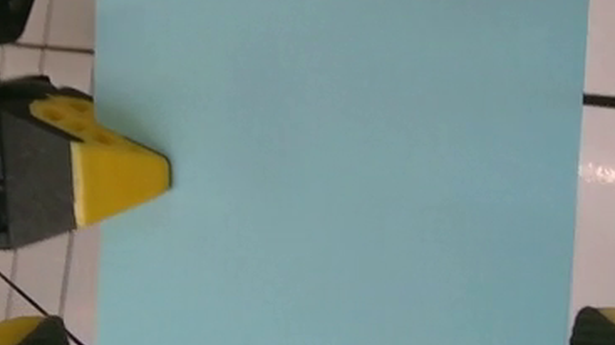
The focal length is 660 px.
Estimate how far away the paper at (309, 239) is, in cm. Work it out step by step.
Real size ≈ 18.5 cm
Edge pixels: (103, 239), (573, 241)
Apparent size = √((573 − 103)² + (241 − 239)²) = 470 px
Distance = focal length × real size / apparent size = 660 × 18.5 / 470 = 26.0 cm
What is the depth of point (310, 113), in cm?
25.7
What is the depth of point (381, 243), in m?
0.25
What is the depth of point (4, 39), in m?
0.28
